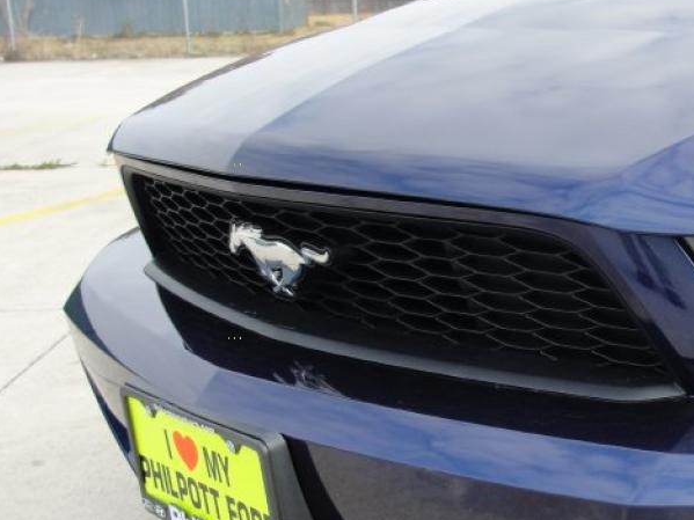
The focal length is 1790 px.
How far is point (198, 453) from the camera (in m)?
2.178
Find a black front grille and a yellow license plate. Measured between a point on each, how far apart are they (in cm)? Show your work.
Black front grille: pixel (408, 283), depth ≈ 212.0 cm
Yellow license plate: pixel (207, 484), depth ≈ 219.1 cm
Difference in the image plane ≈ 35.0 cm
Depth difference = 219.1 - 212.0 = 7.1 cm
Total distance = √(difference in the image plane² + depth difference²) = √(35.0² + 7.1²) = 35.7 cm
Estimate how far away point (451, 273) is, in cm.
208.2
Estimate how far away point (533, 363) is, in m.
2.039
